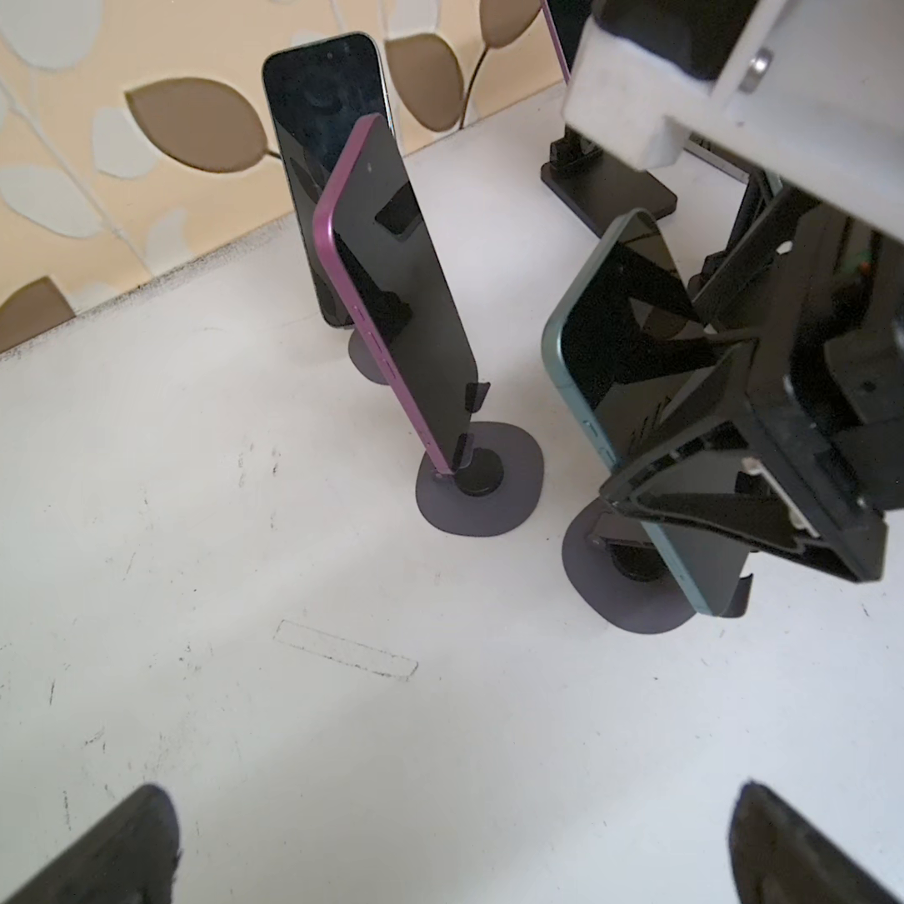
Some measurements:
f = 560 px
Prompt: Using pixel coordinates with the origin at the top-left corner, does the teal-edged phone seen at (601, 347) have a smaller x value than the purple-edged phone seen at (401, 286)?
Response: no

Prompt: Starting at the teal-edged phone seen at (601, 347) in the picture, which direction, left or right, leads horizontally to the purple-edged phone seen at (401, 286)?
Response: left

